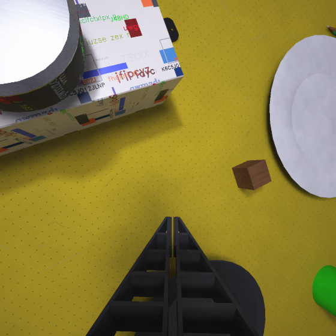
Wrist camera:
viewer distance to the plate at (x=307, y=114):
28.9 centimetres
range to the cube at (x=252, y=175):
22.3 centimetres
z offset pixel (x=290, y=272) from the box at (x=110, y=76):
15.2 centimetres
